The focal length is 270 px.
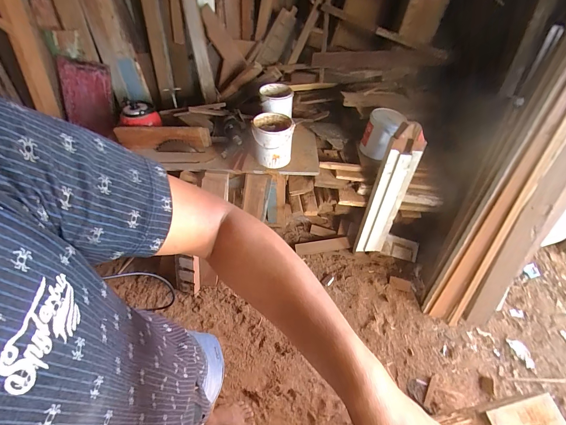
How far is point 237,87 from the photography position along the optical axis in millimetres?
1709

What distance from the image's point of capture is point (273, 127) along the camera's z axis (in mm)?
1243

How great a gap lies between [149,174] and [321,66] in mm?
1482

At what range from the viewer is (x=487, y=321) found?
1.443m

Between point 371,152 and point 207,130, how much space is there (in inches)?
33.29

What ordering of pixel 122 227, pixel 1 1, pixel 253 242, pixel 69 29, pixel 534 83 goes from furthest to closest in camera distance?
pixel 69 29 → pixel 1 1 → pixel 534 83 → pixel 253 242 → pixel 122 227

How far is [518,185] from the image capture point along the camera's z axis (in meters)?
1.078

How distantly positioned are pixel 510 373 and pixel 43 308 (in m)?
1.856

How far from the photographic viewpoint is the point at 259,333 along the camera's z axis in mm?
1336

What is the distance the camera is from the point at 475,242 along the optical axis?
124.7 cm

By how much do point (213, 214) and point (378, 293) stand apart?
143.4 cm

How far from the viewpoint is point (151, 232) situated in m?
0.243

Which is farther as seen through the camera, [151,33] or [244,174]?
[151,33]

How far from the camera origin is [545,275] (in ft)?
5.405

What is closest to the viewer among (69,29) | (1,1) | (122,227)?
(122,227)

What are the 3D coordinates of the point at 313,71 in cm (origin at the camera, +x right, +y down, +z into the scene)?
(18.0, -82.0, 158.8)

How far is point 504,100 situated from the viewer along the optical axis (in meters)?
1.125

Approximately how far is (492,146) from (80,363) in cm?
154.2

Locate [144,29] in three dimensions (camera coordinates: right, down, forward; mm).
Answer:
(-821, -1083, 1615)

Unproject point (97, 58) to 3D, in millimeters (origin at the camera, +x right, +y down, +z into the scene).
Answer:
(-1040, -861, 1529)

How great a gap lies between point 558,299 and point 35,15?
3.308 metres

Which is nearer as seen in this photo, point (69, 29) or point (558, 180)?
point (558, 180)

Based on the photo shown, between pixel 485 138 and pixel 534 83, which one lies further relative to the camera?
pixel 485 138
